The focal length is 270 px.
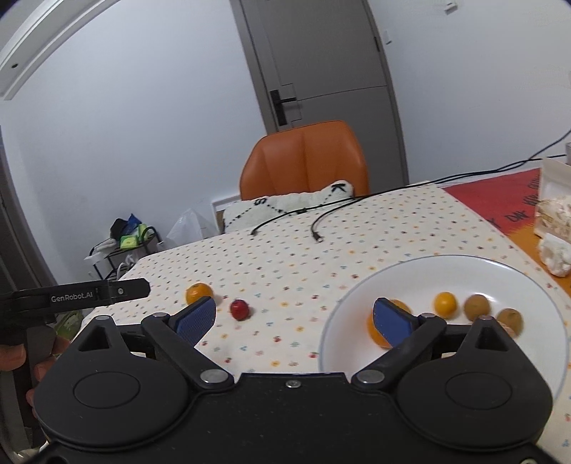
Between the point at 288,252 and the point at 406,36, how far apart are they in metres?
1.405

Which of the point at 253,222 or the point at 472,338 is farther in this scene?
the point at 253,222

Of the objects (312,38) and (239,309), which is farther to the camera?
(312,38)

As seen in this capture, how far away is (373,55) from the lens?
140.6 centimetres

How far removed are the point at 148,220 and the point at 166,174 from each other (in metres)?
0.401

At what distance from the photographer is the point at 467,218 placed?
36.4cm

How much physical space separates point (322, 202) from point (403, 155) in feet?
3.877

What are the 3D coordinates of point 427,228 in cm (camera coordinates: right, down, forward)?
(20.6, -1.1, 37.6)

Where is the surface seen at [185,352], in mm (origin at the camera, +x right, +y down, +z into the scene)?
(-30, 33, 65)

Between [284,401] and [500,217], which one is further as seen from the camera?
[500,217]

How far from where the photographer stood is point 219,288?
38.0 centimetres

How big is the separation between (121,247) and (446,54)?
2248mm

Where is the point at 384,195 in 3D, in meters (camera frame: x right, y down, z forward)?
(0.191, -0.086, 0.538)

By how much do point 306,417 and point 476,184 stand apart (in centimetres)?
60.4

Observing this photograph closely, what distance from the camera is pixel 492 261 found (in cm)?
21.0

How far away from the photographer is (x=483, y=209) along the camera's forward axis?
38.2 centimetres

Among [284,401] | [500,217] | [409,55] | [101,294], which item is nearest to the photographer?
[284,401]

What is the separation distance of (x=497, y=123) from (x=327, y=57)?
114.7cm

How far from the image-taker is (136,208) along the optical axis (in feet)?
5.827

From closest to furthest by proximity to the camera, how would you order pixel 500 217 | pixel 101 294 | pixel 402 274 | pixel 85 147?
pixel 101 294, pixel 402 274, pixel 500 217, pixel 85 147

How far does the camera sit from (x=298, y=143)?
37.11 inches

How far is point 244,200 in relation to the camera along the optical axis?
3.189 feet

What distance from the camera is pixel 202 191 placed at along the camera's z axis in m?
1.763
